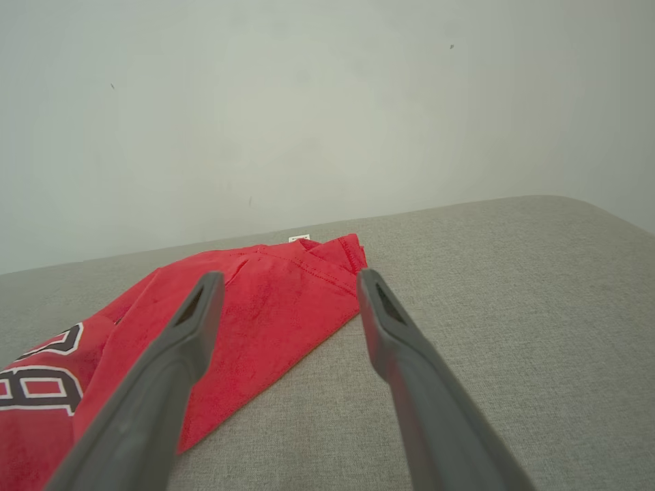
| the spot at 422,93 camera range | 0.58 metres. |
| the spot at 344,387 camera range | 0.22 metres. |
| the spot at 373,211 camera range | 0.66 metres. |
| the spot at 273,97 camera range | 0.58 metres. |
